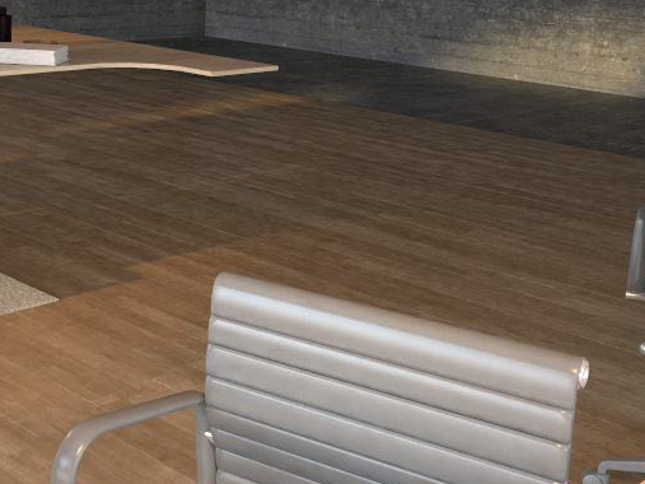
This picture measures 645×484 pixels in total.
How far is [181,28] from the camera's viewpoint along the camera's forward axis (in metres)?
13.1

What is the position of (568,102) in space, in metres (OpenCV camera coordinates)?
(2.04, -1.17, 9.53)

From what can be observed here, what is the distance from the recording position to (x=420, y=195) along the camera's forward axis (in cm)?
569

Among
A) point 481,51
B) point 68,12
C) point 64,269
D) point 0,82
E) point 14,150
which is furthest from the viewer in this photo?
point 68,12

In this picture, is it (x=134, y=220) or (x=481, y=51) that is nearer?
(x=134, y=220)

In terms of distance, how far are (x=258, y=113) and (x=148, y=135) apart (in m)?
1.16

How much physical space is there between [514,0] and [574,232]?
5924mm

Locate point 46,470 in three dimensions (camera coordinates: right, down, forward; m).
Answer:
(-0.66, 0.55, 2.75)

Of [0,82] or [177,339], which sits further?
[0,82]

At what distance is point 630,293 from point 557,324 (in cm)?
122

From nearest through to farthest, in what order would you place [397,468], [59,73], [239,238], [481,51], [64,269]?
[397,468] → [64,269] → [239,238] → [59,73] → [481,51]

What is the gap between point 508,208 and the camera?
5540mm

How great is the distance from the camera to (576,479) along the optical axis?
2.92 metres

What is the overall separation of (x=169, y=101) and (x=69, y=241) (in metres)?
3.66

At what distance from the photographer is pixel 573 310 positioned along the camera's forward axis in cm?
415

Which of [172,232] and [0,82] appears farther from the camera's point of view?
[0,82]

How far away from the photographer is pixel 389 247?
476cm

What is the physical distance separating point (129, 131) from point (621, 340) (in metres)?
3.84

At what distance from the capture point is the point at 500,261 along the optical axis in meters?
4.67

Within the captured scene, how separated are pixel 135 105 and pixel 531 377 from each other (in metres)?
6.82

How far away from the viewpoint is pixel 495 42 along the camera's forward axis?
1085cm

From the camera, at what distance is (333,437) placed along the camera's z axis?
56.8 inches

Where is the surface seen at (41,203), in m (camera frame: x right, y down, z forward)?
(-1.30, -0.17, 5.12)
